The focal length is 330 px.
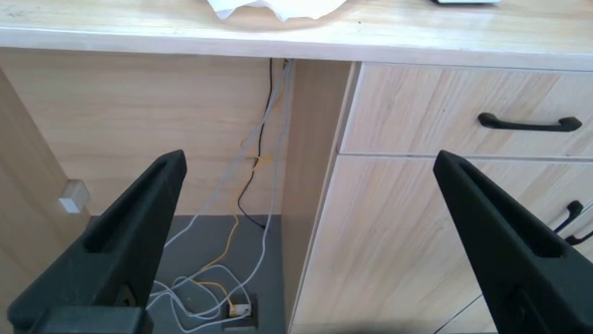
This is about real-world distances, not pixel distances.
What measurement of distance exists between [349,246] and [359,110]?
316 mm

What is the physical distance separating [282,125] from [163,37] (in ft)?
2.269

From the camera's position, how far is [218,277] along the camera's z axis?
44.56 inches

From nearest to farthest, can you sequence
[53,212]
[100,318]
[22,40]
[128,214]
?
[100,318] → [128,214] → [22,40] → [53,212]

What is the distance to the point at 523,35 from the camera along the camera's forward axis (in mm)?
375

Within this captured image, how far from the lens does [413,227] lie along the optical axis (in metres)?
0.590

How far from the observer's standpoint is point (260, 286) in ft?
3.707

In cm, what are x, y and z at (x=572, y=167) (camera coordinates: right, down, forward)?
(41.8, 0.0, 49.9)

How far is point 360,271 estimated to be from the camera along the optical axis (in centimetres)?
67.8

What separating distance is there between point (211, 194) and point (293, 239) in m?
0.492

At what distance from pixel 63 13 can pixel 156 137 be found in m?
0.720

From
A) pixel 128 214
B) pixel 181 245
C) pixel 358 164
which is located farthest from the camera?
pixel 181 245

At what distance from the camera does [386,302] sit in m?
0.800

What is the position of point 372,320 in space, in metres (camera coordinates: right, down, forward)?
(0.208, 0.424, 0.888)

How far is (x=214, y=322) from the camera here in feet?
3.420

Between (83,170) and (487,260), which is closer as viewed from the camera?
(487,260)

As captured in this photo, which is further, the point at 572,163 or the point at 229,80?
the point at 229,80

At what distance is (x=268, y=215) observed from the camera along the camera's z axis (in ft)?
4.262

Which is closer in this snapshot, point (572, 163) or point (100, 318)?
point (100, 318)

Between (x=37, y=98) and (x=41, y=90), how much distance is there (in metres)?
0.035

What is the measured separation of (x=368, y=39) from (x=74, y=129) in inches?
38.69

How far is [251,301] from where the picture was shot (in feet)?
3.589

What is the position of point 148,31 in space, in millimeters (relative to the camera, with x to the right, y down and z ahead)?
(-138, -127, 300)
